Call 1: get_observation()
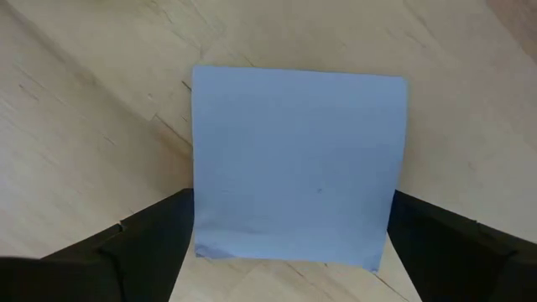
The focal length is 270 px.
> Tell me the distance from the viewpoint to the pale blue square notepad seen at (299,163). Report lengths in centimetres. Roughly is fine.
The depth is 10 centimeters.
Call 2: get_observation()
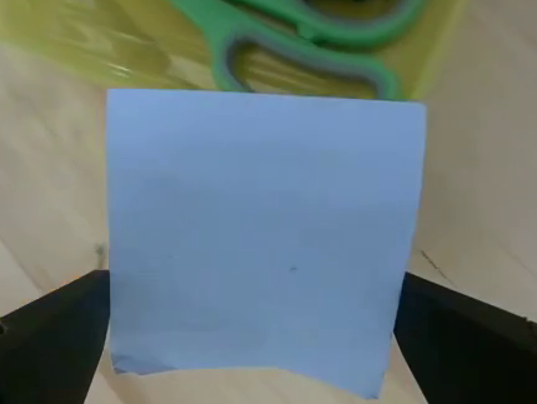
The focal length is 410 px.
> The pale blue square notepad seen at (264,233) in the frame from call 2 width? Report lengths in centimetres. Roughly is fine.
It measures about 7 centimeters.
